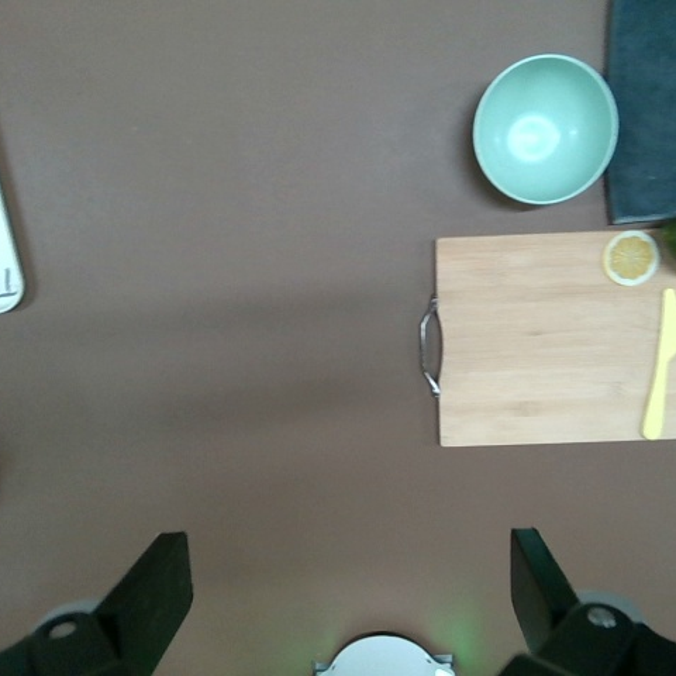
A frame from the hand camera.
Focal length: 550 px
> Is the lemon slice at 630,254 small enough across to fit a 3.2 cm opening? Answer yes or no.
No.
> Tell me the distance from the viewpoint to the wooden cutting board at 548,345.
Roughly 60.0 cm.
